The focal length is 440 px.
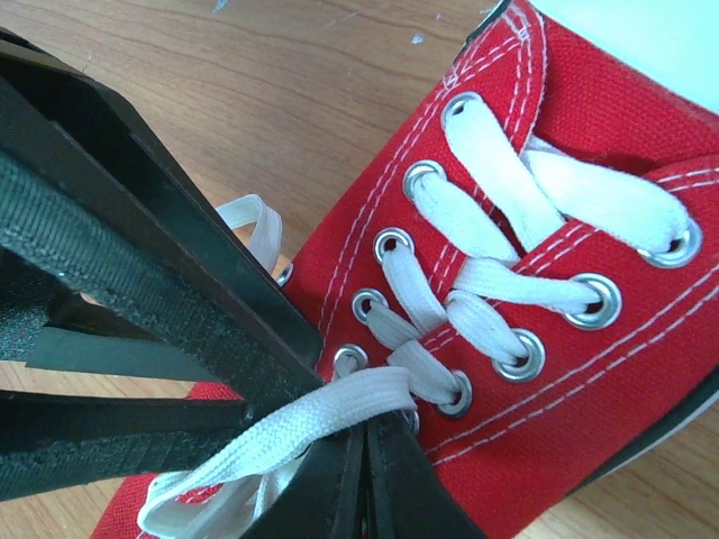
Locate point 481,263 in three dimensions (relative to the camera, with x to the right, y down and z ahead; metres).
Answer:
(0.024, -0.001, 0.086)

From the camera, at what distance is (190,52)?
19.9cm

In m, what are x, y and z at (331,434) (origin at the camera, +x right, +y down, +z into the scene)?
(-0.005, 0.028, 0.074)

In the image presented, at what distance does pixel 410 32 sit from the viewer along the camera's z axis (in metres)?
0.150

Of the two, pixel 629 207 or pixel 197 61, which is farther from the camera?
pixel 197 61

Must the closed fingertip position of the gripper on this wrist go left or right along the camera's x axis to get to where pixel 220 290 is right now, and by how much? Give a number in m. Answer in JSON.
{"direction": "left", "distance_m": 0.023}

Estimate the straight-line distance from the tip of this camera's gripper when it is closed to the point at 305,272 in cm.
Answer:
3.8

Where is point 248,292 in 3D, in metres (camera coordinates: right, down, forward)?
(-0.025, 0.005, 0.101)

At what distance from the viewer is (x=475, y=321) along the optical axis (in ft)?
0.268

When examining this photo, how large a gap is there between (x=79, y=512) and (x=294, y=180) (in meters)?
0.175

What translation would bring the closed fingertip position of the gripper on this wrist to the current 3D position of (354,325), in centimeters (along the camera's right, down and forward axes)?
(-0.2, -2.1, 0.5)

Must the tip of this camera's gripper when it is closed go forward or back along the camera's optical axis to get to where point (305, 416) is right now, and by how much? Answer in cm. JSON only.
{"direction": "back", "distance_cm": 2.0}

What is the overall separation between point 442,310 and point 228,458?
0.049 meters

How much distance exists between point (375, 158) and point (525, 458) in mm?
71

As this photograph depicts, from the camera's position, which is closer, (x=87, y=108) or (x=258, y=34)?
(x=87, y=108)

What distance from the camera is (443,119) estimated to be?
0.094 meters

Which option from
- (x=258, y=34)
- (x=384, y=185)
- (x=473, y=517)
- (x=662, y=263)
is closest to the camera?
(x=473, y=517)

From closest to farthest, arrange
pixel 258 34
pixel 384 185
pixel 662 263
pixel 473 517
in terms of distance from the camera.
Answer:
pixel 473 517
pixel 662 263
pixel 384 185
pixel 258 34

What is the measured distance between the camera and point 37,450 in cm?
6.5

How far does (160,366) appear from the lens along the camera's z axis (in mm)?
104

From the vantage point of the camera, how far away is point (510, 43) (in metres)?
0.090

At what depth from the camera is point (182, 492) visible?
0.088 meters

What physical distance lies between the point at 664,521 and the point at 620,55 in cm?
10.5

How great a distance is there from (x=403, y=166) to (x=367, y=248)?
0.020m

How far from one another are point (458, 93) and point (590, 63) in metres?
0.025

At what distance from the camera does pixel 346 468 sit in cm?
6.5
